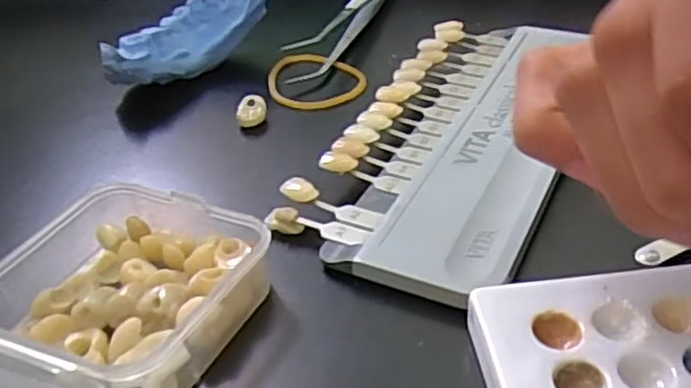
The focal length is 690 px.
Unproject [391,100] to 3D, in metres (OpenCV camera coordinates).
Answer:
(0.016, -0.032, 0.236)

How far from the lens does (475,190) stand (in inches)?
7.65

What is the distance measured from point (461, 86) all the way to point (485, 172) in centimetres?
5.7

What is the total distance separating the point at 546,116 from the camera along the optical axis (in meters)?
0.146

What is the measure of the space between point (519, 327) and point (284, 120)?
136 millimetres

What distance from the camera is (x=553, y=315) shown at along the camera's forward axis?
0.150m

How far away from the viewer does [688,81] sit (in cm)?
9.4

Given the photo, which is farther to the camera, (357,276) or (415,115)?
(415,115)

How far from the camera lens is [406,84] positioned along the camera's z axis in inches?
9.56

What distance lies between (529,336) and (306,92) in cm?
15.6

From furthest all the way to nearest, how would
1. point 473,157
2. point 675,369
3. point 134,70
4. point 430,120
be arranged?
point 134,70, point 430,120, point 473,157, point 675,369

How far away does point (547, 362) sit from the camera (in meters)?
0.138

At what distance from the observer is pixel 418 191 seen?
0.197 m

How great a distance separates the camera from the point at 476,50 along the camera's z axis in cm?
26.7

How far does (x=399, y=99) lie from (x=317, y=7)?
156mm

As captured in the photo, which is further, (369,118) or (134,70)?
(134,70)

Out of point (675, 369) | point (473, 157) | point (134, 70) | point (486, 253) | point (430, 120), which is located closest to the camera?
point (675, 369)

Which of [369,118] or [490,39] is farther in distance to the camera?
[490,39]

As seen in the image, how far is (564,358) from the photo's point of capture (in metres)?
0.139

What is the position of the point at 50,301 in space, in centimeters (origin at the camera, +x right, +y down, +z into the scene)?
(-7.1, 2.6, 17.0)

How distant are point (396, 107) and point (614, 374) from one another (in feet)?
0.395

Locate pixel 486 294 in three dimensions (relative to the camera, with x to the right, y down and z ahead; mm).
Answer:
(32, 23, 155)

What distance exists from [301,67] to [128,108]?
7.3cm
